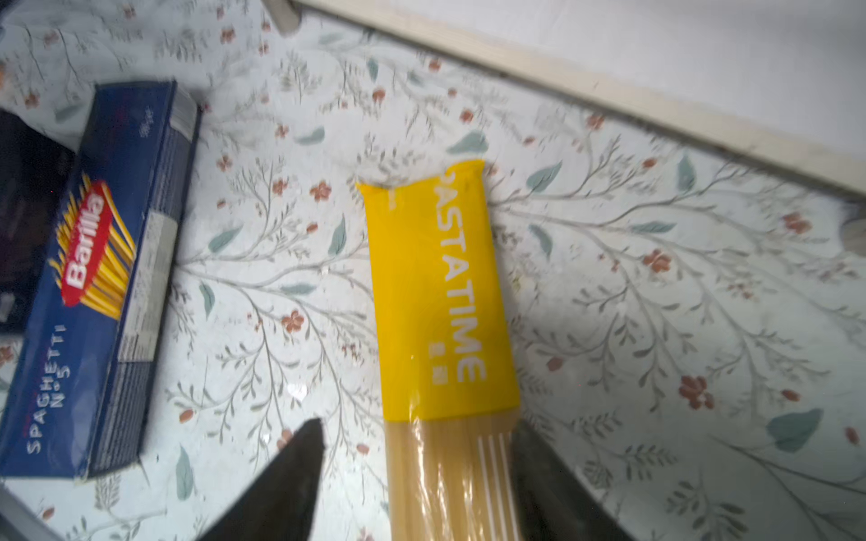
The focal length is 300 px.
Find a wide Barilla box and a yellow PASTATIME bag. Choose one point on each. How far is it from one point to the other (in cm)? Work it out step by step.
Wide Barilla box: pixel (79, 393), depth: about 18.3 cm
Yellow PASTATIME bag: pixel (446, 363), depth: about 17.7 cm
Difference across the image: about 22.2 cm
Depth difference = 18.3 - 17.7 = 0.6 cm
Straight-line distance = sqrt(difference across the image^2 + depth difference^2) = sqrt(22.2^2 + 0.6^2) = 22.2 cm
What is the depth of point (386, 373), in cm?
18.4
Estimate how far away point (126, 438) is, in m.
0.192
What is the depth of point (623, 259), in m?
0.203
